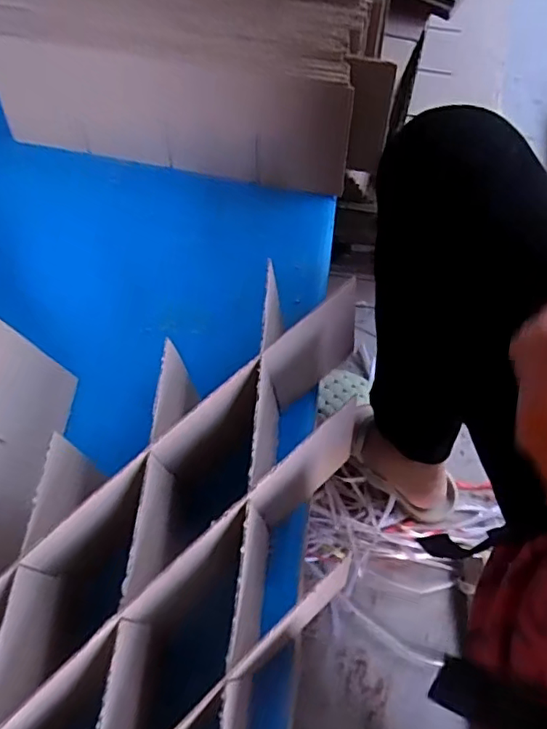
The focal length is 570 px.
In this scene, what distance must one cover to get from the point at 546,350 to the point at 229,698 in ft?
0.729

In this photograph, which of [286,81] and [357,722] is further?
[357,722]

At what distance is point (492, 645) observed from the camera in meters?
0.338

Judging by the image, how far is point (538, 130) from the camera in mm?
973

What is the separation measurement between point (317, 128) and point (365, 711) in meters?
0.603

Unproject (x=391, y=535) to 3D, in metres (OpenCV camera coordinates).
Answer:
(0.139, 0.202, 0.668)

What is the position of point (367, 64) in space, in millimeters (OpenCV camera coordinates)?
(83, -262, 497)

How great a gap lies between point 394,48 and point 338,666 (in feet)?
2.395

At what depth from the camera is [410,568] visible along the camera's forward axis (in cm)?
67.2

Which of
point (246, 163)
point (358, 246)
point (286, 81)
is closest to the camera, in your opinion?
point (286, 81)

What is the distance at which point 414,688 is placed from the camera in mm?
621

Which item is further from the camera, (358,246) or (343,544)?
(358,246)

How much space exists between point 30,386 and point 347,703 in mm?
482

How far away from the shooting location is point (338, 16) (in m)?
0.525

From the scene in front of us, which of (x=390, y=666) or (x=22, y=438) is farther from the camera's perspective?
(x=390, y=666)

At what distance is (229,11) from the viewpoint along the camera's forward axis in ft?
1.743

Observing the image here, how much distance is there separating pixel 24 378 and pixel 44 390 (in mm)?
22

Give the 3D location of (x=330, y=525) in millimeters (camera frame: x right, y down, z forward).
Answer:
(69, 193, 683)

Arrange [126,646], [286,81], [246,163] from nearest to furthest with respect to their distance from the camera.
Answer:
1. [126,646]
2. [286,81]
3. [246,163]

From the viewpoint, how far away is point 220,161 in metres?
0.556

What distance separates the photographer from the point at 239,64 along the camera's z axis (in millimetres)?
504

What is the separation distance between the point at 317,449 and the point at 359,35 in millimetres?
396

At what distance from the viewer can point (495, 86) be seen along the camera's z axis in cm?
90.5
